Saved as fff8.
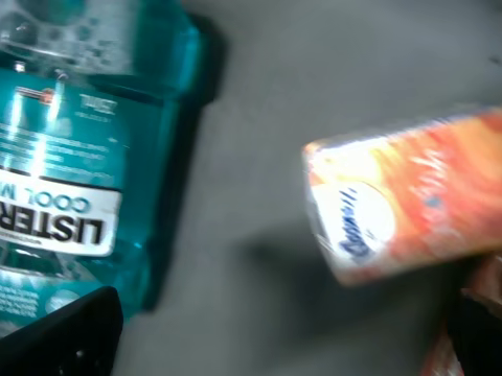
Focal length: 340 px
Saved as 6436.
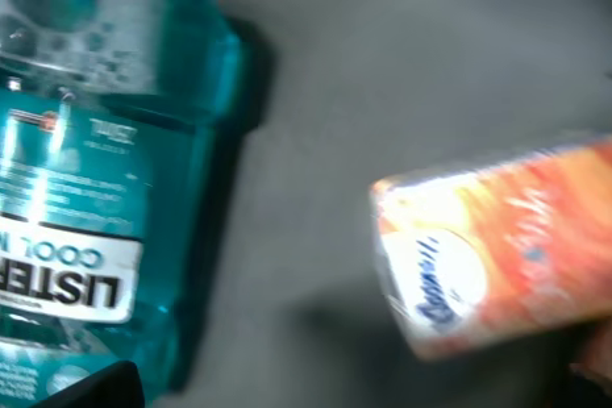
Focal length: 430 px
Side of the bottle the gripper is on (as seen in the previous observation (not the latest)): right
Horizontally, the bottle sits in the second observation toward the left.
